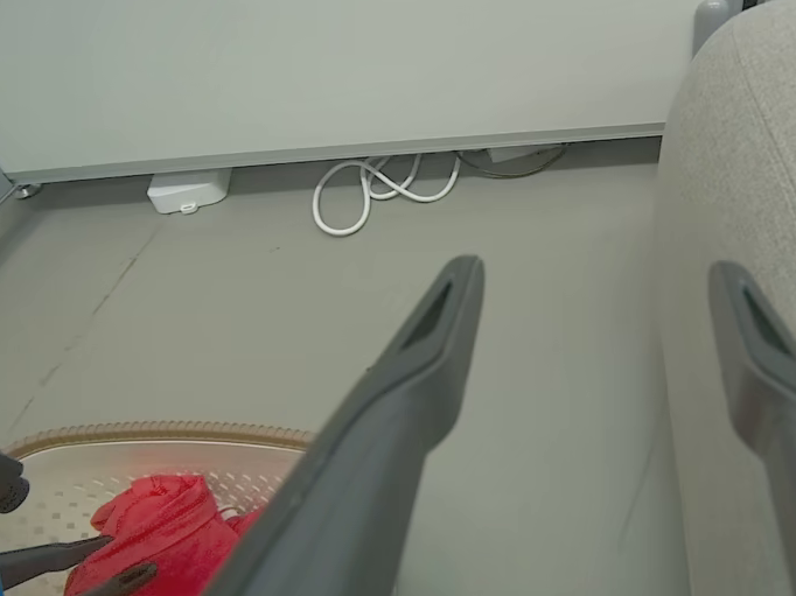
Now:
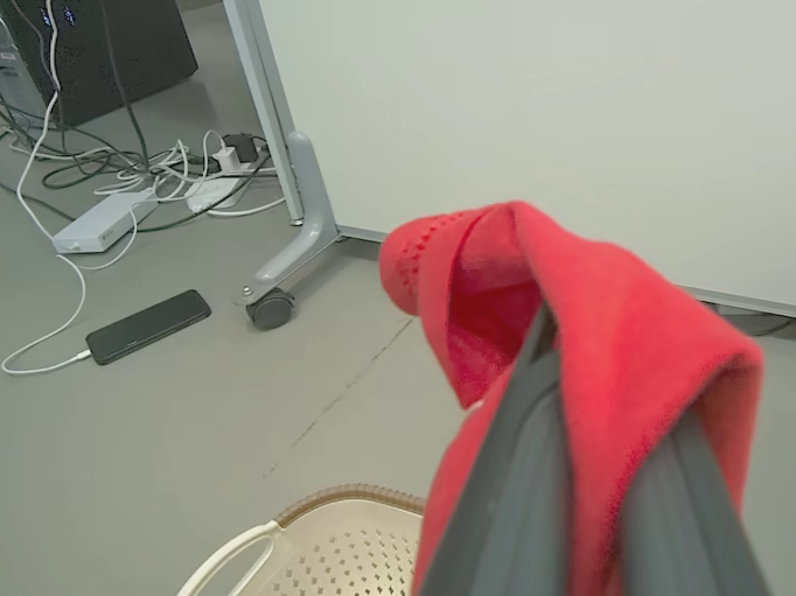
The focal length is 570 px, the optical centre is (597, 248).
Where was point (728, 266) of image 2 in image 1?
[478, 103]
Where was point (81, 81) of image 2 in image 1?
out of view
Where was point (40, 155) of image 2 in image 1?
out of view
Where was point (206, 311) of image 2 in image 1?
out of view
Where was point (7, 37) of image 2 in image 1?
out of view
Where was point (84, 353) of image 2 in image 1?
out of view
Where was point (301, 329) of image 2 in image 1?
out of view
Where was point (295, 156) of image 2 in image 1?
out of view
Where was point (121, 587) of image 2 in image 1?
out of view
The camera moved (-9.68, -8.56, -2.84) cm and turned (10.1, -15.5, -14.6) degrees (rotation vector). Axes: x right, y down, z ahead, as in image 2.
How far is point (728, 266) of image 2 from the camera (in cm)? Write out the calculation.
Match in image 1: (478, 103)
Lens distortion: small
Corrected for the turn = (478, 103) rotated by (-10.1, 15.5, 14.6) degrees = (660, 202)
Disparity in x = 660 - 728 = -68 px
Pixels from centre = 660 - 597 = 63 px
Depth = (focal length × move right - pixels from centre × move ahead) / disparity = (570 × (-9.68) - 63 × (-2.84)) / (-68) = (-5517.6 - (-178.92)) / (-68) = -5338.68 / (-68) = 78.5 cm
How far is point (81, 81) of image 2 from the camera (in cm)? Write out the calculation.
Match in image 1: out of view, so can't triangulate
Estimated depth ≈ 156.2 cm
